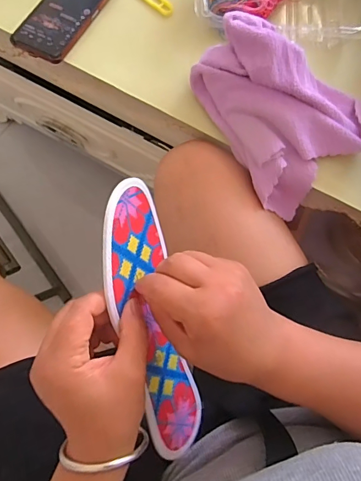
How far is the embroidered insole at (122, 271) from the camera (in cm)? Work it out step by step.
Endpoints: (118, 183), (180, 457)
Real size ≈ 24.6 cm
Size in pixels = √((180 - 118)² + (457 - 183)²) = 281 px
Focal length ≈ 390 px
Distance = focal length · real size / size in pixels = 390 · 24.6 / 281 = 34.1 cm
